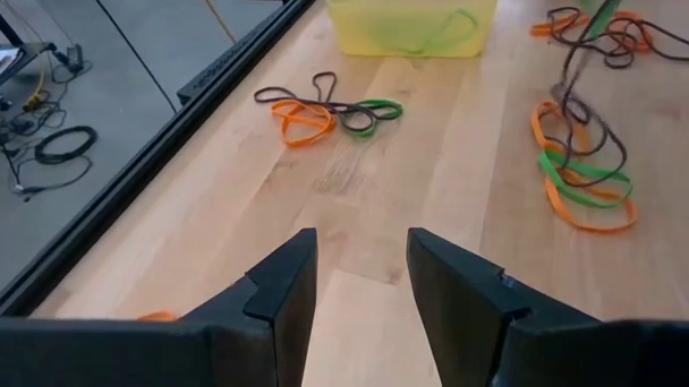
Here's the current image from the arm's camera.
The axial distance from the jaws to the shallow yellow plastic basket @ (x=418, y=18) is 0.337 m.
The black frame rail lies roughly 0.294 m from the fingertips.
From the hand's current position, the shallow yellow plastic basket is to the right.
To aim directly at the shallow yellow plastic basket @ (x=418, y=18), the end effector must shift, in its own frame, up.
